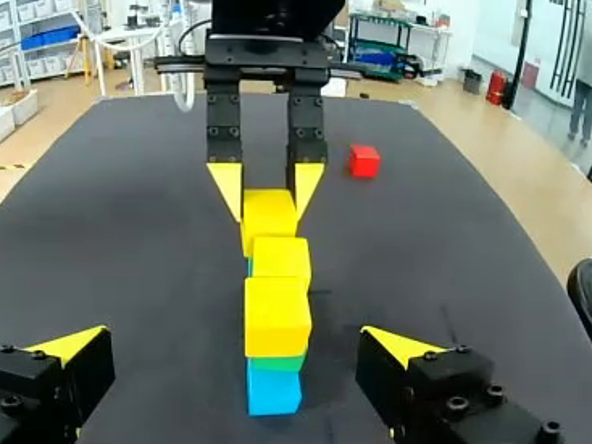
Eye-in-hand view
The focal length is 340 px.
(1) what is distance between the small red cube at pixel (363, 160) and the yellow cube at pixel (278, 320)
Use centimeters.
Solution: Around 30.6 cm.
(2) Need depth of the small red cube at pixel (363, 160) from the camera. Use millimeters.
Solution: About 402 mm from the camera.
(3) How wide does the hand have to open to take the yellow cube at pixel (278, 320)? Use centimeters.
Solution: 2.9 cm or so.
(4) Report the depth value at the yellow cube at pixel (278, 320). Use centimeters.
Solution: I'd say 14.9 cm.
